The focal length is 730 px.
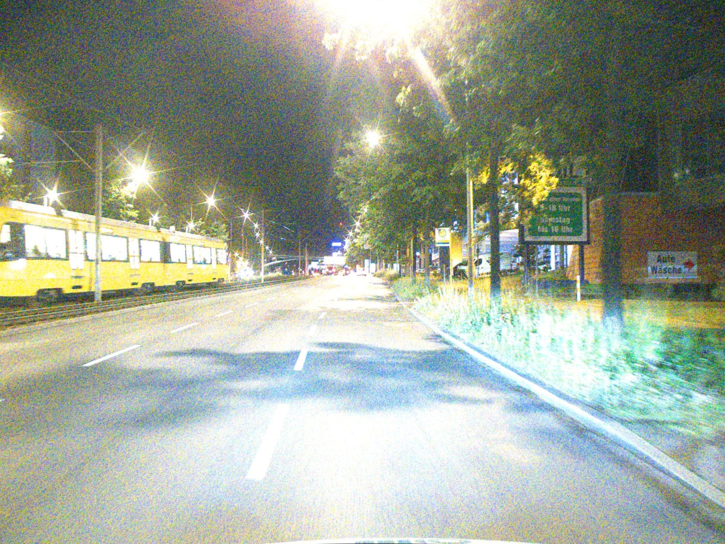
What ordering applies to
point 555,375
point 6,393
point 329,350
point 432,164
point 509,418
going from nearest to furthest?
1. point 509,418
2. point 6,393
3. point 555,375
4. point 329,350
5. point 432,164

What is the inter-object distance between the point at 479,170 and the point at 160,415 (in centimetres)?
1555

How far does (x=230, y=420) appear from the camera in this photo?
751cm

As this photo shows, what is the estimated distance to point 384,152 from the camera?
40.7 metres

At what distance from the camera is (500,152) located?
61.3ft

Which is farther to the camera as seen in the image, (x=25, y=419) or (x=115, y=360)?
(x=115, y=360)

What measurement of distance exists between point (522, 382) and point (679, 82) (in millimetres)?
5943

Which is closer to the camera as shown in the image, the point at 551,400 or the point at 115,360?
the point at 551,400

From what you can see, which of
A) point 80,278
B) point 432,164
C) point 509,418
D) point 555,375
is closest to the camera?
point 509,418

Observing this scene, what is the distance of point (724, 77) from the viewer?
451 inches

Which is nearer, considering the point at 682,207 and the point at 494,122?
the point at 494,122

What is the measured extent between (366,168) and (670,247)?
18397 millimetres

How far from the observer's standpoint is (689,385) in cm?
822

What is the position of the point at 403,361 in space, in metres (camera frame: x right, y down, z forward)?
(0.71, 1.46, 12.61)

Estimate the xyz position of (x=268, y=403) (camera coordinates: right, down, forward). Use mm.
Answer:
(-1097, 1454, 8534)

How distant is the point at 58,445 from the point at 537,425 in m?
4.58

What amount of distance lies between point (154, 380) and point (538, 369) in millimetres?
5359

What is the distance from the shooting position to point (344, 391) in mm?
9436

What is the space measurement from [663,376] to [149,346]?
9.66m

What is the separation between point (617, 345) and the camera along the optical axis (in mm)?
10132

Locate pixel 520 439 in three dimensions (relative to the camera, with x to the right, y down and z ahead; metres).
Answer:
(1.49, 1.50, 6.86)

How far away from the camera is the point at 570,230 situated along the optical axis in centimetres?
4134

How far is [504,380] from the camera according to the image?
10.5 metres
